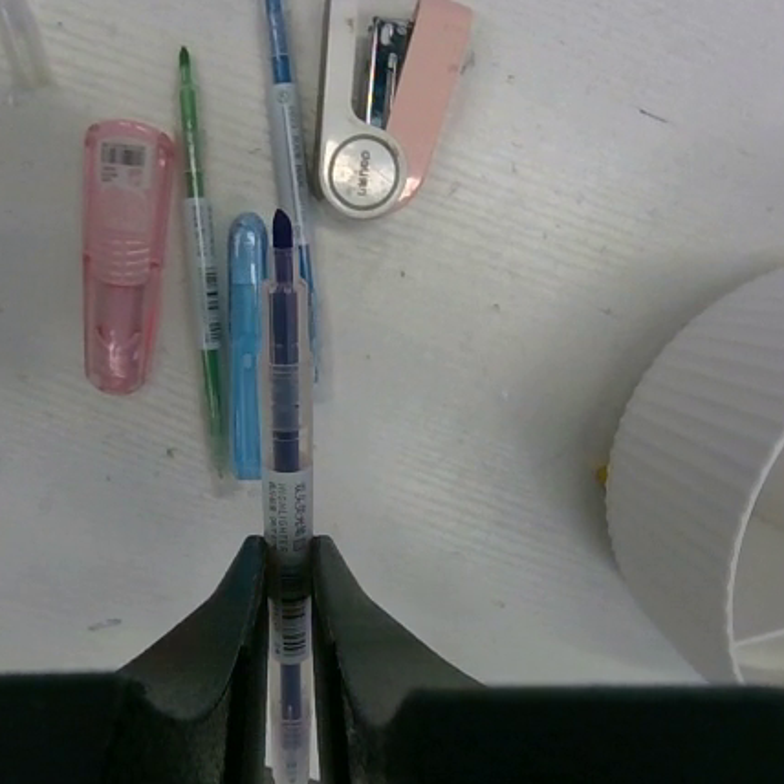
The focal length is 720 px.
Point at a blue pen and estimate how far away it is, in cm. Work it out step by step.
Position in the image: (250, 237)
Opposite edges: (247, 213), (247, 479)
Apparent size = 479 - 213 = 266 px
Actual size ≈ 8.4 cm
Depth = focal length × actual size / apparent size = 720 × 8.4 / 266 = 22.7 cm
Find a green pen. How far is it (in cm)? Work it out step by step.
Position in the image: (200, 233)
Opposite edges: (179, 56), (225, 467)
Apparent size = √((225 - 179)² + (467 - 56)²) = 414 px
Actual size ≈ 13.3 cm
Depth = focal length × actual size / apparent size = 720 × 13.3 / 414 = 23.1 cm
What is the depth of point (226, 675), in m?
0.08
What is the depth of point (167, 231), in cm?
23.1
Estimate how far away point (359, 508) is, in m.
0.26
